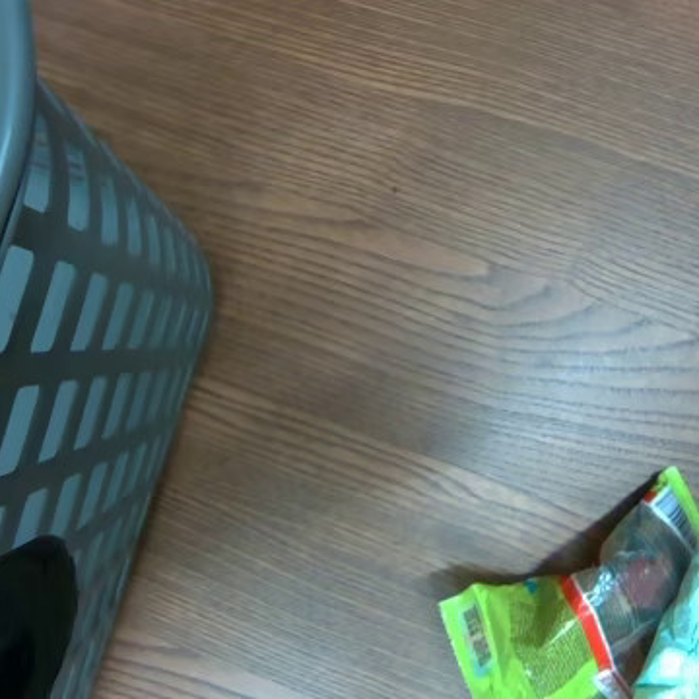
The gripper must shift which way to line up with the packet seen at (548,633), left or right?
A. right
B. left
A.
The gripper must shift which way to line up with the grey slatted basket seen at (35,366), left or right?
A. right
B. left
B.
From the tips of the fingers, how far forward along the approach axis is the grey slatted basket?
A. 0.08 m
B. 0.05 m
A.
